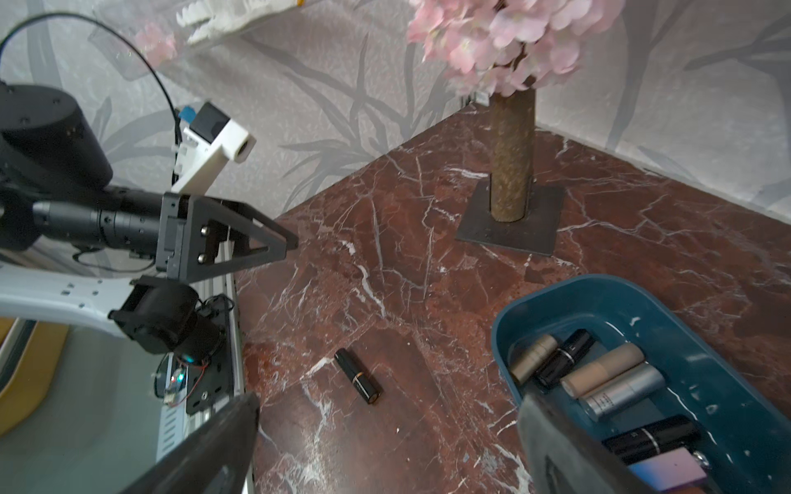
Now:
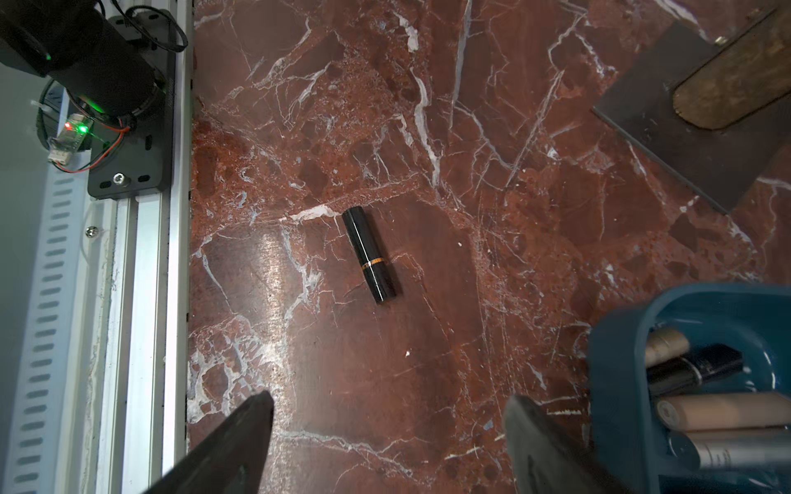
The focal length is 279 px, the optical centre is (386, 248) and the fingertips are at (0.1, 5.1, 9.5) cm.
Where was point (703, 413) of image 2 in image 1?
[582, 378]
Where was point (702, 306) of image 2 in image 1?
[552, 312]
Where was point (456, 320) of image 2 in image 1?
[421, 392]
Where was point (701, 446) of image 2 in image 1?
[590, 399]
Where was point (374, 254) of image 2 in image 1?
[358, 371]
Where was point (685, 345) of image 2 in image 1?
[553, 341]
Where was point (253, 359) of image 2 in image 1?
[299, 482]
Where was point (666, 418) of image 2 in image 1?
[569, 392]
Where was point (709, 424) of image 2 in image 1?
[590, 384]
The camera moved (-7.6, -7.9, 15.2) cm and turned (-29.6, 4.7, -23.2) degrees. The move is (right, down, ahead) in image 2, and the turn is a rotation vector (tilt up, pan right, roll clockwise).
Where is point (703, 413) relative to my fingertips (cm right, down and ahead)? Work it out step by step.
In image 1: (582, 378)
Lens distortion: small
With the camera's turn undone = (582, 378) rotated by (29.6, -4.7, 23.2) degrees = (498, 276)
Shift in x = 498 - 703 = -205 px
Pixels from centre = 498 - 386 = 112 px
Depth = (focal length · move right - pixels from centre · move ahead) / shift = (279 · (-7.6) - 112 · 15.2) / (-205) = (-2120.4 - 1702.4) / (-205) = -3822.8 / (-205) = 18.6 cm
Right of the camera ≈ 21.2 cm
Down from the camera ≈ 10.3 cm
From the fingertips = (right, down, depth) - fingertips = (21.2, 10.3, 18.6) - (0.1, 5.1, 9.5) = (21.1, 5.2, 9.1) cm
Between the fingers? no
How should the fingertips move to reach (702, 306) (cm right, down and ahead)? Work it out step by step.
In image 1: (552, 312)
Lens distortion: small
With the camera's turn undone = (552, 312) rotated by (29.6, -4.7, 23.2) degrees = (510, 222)
Shift in x = 510 - 702 = -192 px
Pixels from centre = 510 - 386 = 124 px
Depth = (focal length · move right - pixels from centre · move ahead) / shift = (279 · (-7.6) - 124 · 15.2) / (-192) = (-2120.4 - 1884.8) / (-192) = -4005.2 / (-192) = 20.9 cm
Right of the camera ≈ 23.8 cm
Down from the camera ≈ 4.0 cm
From the fingertips = (right, down, depth) - fingertips = (23.8, 4.0, 20.9) - (0.1, 5.1, 9.5) = (23.7, -1.1, 11.4) cm
Between the fingers? no
